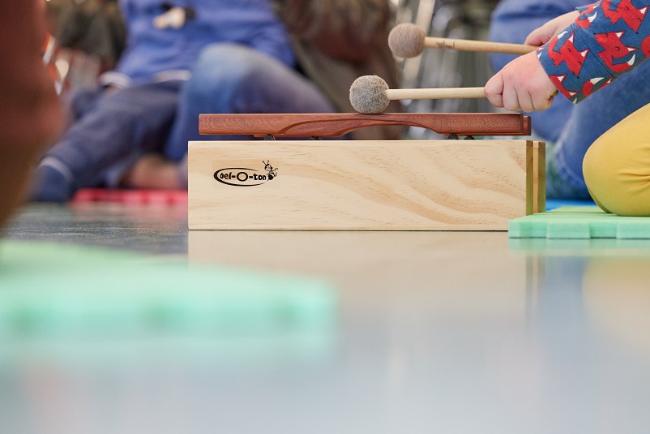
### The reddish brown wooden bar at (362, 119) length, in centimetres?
29.9

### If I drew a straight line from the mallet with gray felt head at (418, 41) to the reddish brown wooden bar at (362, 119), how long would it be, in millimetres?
112

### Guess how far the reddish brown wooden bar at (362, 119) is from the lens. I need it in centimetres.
144.4

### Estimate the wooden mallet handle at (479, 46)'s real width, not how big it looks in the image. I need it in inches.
0.4

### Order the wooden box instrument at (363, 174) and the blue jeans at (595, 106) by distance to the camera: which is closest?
wooden box instrument

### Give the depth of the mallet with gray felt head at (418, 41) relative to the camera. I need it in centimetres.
150.5

